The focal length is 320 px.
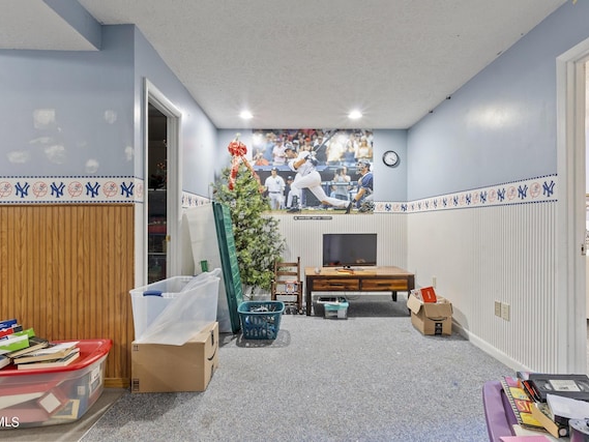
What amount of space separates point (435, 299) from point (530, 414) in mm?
2410

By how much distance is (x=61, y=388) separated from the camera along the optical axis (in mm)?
1802

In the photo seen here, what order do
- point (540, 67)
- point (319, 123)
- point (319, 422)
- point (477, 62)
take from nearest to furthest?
point (319, 422) → point (540, 67) → point (477, 62) → point (319, 123)

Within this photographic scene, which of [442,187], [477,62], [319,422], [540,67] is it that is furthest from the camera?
[442,187]

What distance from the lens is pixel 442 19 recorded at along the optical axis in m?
2.15

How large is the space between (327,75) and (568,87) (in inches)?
70.1

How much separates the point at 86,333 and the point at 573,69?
359 centimetres

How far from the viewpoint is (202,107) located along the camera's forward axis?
3.78 metres

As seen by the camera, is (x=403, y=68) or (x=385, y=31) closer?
(x=385, y=31)

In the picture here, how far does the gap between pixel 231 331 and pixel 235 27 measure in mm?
2645

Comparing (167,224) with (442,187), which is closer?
(167,224)

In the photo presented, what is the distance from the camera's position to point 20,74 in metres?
2.20

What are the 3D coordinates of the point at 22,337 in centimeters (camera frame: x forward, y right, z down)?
(190, -161, 69)

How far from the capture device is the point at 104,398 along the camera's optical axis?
2.08 m

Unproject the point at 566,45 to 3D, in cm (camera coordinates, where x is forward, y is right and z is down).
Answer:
(198, 169, -109)

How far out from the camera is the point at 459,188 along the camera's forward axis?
3.24m

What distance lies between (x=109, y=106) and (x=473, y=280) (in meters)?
3.33

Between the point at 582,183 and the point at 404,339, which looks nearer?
the point at 582,183

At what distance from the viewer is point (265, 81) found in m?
3.08

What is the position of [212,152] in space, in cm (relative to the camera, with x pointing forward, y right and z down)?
(436, -111, -93)

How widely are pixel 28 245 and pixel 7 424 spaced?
107 centimetres

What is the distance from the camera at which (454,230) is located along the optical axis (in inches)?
131

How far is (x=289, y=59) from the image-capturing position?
8.78 feet
